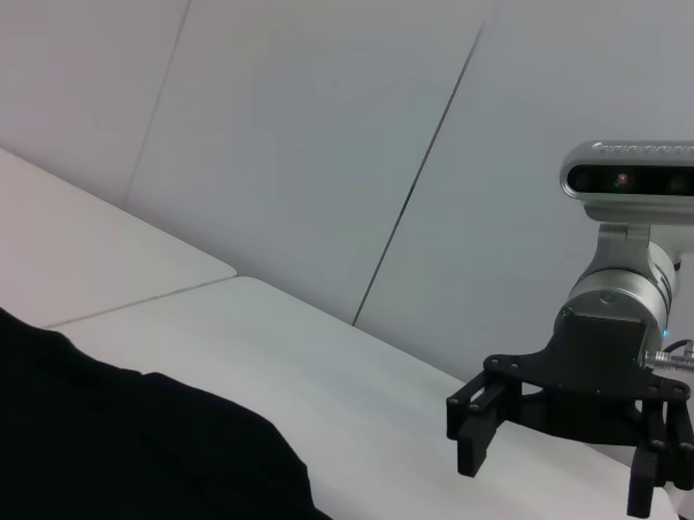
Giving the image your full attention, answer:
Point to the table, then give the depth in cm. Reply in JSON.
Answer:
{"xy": [308, 386], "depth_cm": 69.1}

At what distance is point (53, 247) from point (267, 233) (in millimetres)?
293

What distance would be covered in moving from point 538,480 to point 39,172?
774 millimetres

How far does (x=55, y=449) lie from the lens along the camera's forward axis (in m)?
0.435

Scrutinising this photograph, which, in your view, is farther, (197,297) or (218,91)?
(218,91)

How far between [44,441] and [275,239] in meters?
0.552

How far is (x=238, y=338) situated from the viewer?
73.3cm

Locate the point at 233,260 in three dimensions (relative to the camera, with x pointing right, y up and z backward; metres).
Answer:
(-0.159, 0.000, -0.982)

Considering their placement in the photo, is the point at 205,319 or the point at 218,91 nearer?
the point at 205,319

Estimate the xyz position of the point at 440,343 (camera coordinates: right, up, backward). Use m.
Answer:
(0.123, -0.110, -0.921)

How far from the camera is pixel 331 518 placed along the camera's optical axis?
464 millimetres

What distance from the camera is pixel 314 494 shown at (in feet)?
1.692

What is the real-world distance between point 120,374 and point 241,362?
0.528 feet

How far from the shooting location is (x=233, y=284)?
2.934 ft

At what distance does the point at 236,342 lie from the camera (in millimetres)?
720

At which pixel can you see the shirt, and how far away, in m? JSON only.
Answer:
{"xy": [112, 455], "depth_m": 0.450}

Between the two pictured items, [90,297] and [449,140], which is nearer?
[90,297]

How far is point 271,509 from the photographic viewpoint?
0.449 m

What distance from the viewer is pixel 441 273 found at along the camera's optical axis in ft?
2.990
